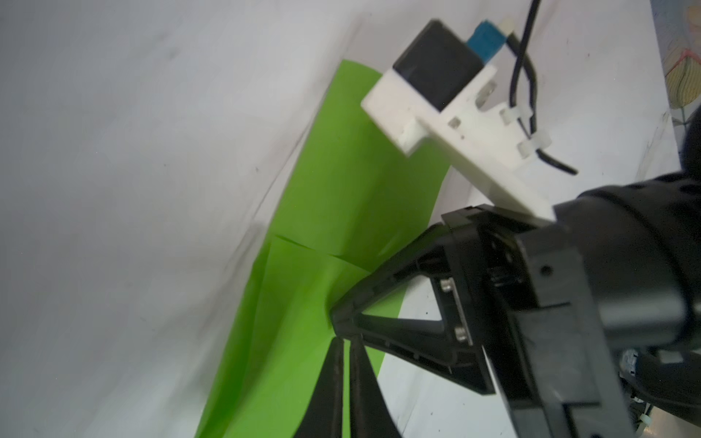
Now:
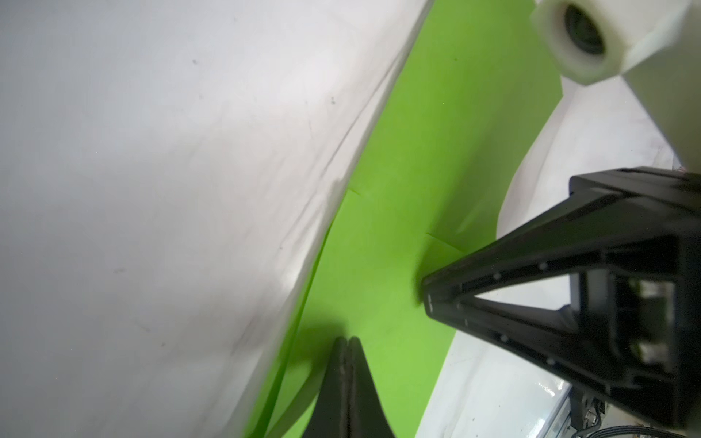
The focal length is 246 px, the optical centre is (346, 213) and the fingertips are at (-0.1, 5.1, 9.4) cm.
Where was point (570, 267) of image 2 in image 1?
[405, 276]
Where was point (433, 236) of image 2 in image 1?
[346, 260]
